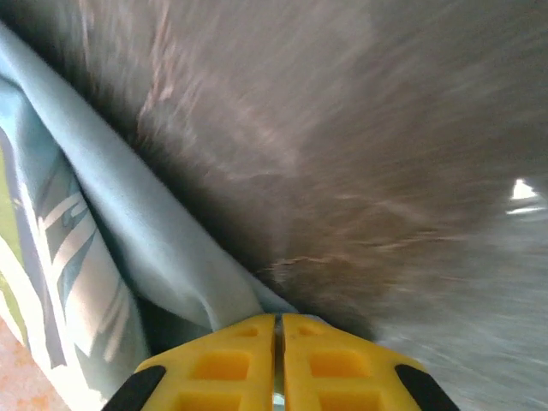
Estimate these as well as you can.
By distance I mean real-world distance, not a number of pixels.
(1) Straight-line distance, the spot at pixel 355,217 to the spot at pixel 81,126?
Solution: About 6.3 centimeters.
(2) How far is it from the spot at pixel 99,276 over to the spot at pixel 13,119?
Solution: About 4.2 centimeters.
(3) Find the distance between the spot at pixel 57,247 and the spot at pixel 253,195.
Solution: About 4.7 centimeters.
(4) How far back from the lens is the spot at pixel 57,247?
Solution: About 7.7 centimeters.
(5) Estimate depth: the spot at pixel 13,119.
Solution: About 7.7 centimeters.
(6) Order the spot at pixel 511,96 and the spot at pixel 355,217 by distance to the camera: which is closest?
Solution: The spot at pixel 511,96.
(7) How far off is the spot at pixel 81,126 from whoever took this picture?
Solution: About 7.5 centimeters.
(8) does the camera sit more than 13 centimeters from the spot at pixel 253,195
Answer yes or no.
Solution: No.
